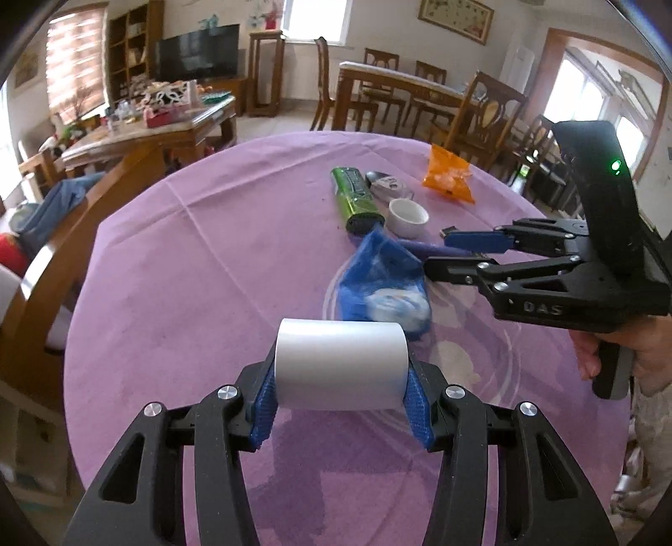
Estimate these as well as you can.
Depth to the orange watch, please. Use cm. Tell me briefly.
This photo doesn't show any orange watch.
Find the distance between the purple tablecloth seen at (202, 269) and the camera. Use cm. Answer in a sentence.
Seen from the camera, the purple tablecloth seen at (202, 269) lies at a depth of 17 cm.
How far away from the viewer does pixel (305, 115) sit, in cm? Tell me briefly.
The camera's distance to pixel (305, 115) comes out to 251 cm.
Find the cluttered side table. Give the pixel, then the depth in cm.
(156, 126), 108 cm
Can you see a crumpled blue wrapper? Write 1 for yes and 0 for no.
1
